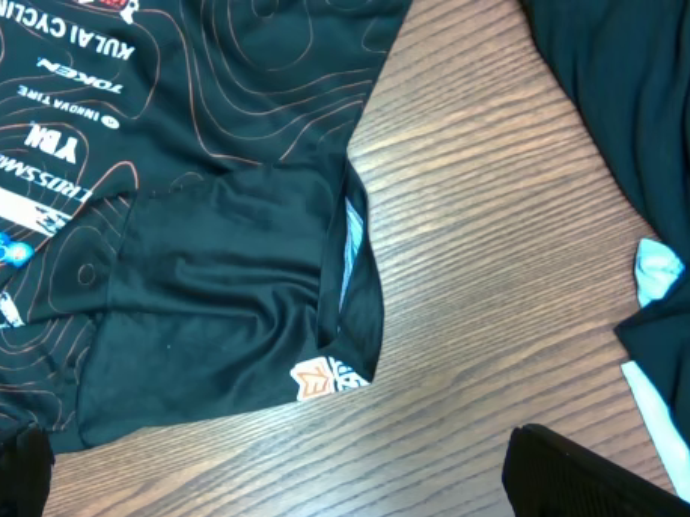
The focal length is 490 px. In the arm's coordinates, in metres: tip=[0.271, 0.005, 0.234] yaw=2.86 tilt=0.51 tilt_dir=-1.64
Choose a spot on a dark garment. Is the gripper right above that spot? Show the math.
Dark garment: pixel (644, 136)
Going straight down, the gripper lands at: (321, 345)
Offset right in the image: about 0.199 m
Offset up in the image: about 0.132 m
Image right, in the arm's axes = (cos(yaw), sin(yaw)) = (cos(2.86), sin(2.86)) = (-0.961, 0.278)
Image up, in the arm's axes = (-sin(yaw), cos(yaw)) = (-0.278, -0.961)
Move = offset right * image right + offset up * image up = 0.199 * (-0.961, 0.278) + 0.132 * (-0.278, -0.961) = (-0.228, -0.072) m
New position = tip + move = (0.271, 0.005) + (-0.228, -0.072) = (0.043, -0.067) m
Length of the move = sqrt((-0.228)^2 + (-0.072)^2) = 0.239 m
Lined up (within 0.02 m)? 0.239 >= 0.02, so no
